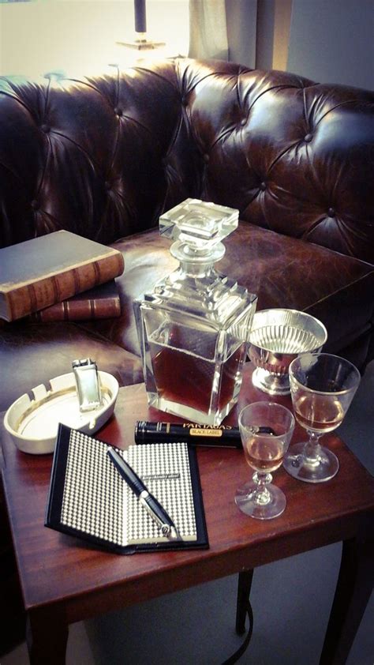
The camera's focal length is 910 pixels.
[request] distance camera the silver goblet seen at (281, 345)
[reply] 108.9 cm
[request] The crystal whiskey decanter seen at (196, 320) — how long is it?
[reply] 23.4 cm
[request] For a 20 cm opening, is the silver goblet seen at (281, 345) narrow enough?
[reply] Yes
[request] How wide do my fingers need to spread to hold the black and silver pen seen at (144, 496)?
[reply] 1.3 cm
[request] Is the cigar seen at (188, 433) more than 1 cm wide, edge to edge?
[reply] Yes
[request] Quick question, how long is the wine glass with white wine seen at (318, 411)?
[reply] 13.5 cm
